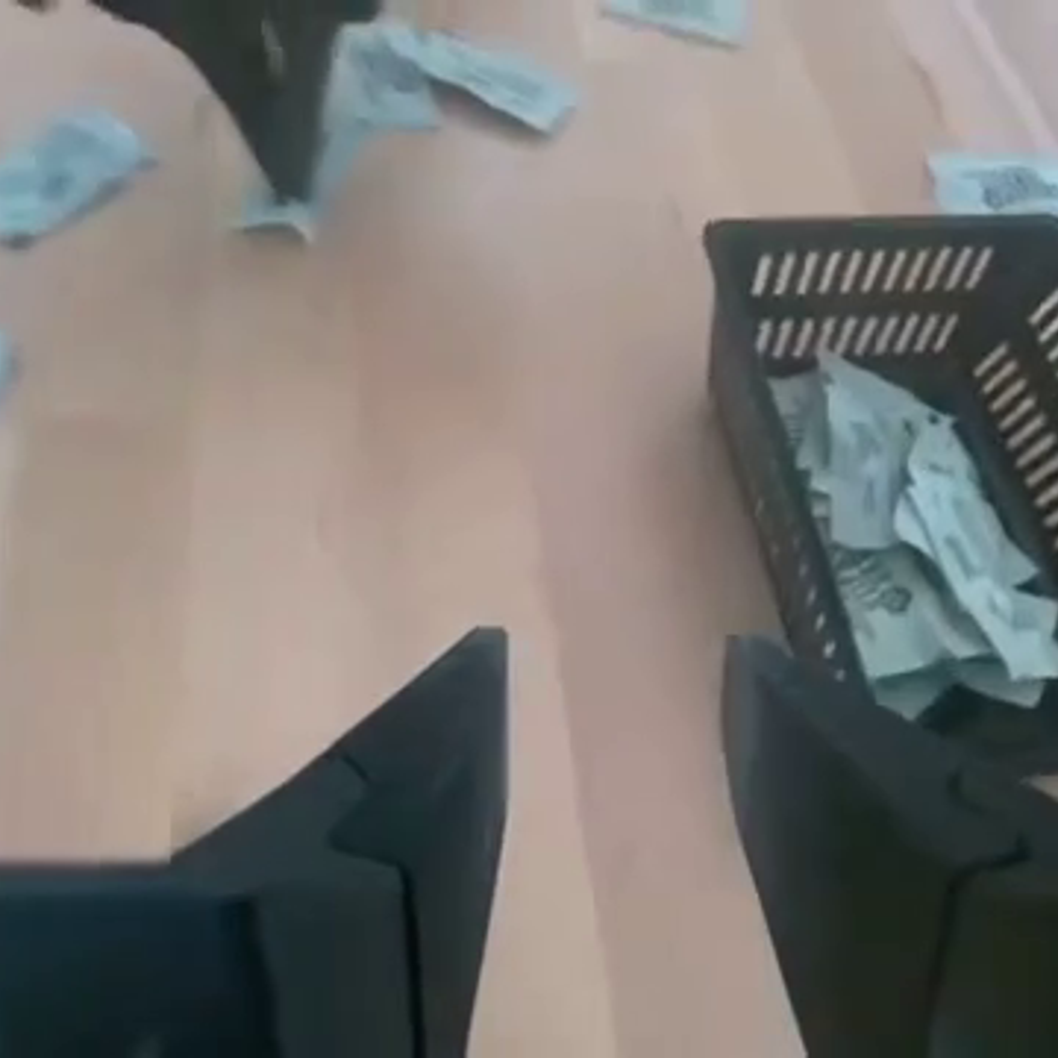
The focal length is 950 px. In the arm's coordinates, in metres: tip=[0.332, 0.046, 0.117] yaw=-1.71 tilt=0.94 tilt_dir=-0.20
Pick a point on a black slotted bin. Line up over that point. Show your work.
Black slotted bin: at (965, 304)
Going straight down, the gripper lands at: (523, 913)
Error right in the picture ≈ 0.132 m
Error up in the picture ≈ 0.174 m
Picture right, in the arm's axes = (cos(yaw), sin(yaw)) = (cos(-1.71), sin(-1.71)) = (-0.139, -0.990)
Picture up, in the arm's axes = (-sin(yaw), cos(yaw)) = (0.990, -0.139)
Move = error right * picture right + error up * picture up = 0.132 * (-0.139, -0.990) + 0.174 * (0.990, -0.139) = (0.154, -0.155) m
Target = tip + move = (0.332, 0.046) + (0.154, -0.155) = (0.486, -0.109) m
Length of the move = sqrt(0.154^2 + (-0.155)^2) = 0.218 m
Lined up already (within 0.02 m)? 0.218 >= 0.02, so no
